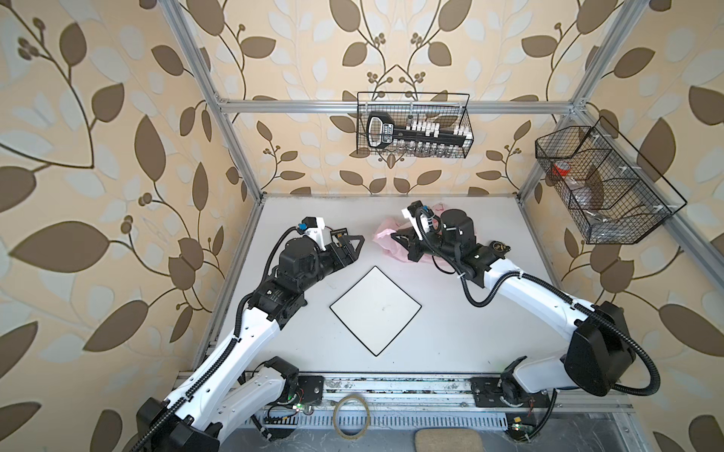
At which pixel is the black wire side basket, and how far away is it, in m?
(614, 195), 0.743 m
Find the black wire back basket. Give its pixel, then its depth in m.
(393, 125), 0.840 m
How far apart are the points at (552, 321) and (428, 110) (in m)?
0.724
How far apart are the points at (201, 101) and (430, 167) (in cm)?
84.8
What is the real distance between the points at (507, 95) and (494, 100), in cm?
4.1
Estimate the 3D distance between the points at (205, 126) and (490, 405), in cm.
118.0
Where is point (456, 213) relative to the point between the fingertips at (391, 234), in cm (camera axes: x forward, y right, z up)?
-14.5, 13.7, 5.4
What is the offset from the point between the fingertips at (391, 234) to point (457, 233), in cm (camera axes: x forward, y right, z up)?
-16.9, 13.2, 0.8
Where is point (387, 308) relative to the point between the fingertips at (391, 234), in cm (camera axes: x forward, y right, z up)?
12.5, -0.6, -24.5
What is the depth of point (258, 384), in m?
0.587
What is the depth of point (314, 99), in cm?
93.3
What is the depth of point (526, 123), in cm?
99.7
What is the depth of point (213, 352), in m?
0.455
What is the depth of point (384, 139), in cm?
88.0
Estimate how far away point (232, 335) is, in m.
0.473
